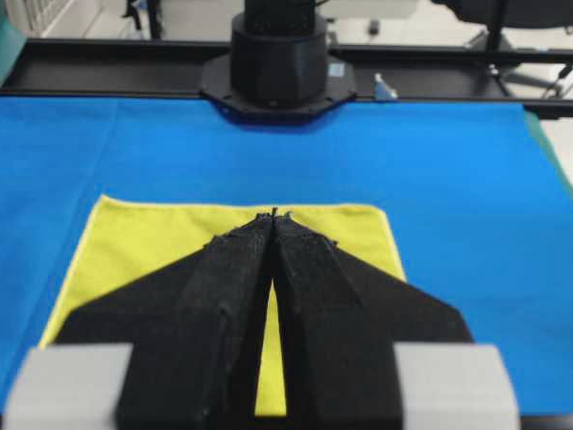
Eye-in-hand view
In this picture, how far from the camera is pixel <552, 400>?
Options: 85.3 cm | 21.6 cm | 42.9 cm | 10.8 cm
42.9 cm
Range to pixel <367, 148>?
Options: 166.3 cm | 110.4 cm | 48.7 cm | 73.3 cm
73.3 cm
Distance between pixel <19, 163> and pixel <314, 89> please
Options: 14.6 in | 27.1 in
14.6 in
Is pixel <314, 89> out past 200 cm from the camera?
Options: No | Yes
No
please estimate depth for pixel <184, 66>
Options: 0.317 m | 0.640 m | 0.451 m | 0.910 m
0.910 m
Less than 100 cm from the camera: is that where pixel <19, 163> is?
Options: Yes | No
Yes
